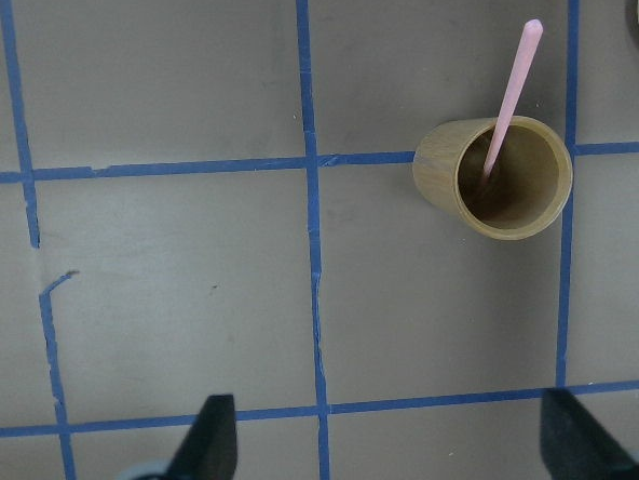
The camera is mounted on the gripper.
Ignoring sideways offset, the cup is ahead of the fingertips along the tool axis by 233 mm.
The horizontal and vertical correction to target the cup is 123 mm right and 49 mm up.
